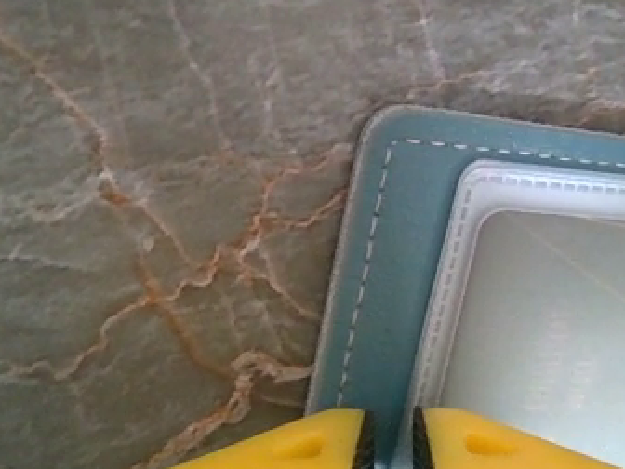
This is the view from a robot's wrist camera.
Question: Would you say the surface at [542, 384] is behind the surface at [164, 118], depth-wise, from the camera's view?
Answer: Yes

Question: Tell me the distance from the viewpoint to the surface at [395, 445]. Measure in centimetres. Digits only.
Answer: 9.9

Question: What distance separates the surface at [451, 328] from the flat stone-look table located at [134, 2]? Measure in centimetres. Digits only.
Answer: 5.5

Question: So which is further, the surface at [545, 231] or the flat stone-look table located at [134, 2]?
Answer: surface at [545, 231]

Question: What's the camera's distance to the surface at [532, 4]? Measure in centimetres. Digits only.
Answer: 8.4

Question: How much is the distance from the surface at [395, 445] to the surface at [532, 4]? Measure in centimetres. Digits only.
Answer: 5.9

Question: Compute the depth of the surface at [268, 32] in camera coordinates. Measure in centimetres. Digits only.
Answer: 7.6

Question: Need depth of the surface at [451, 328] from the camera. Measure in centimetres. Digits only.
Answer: 9.5

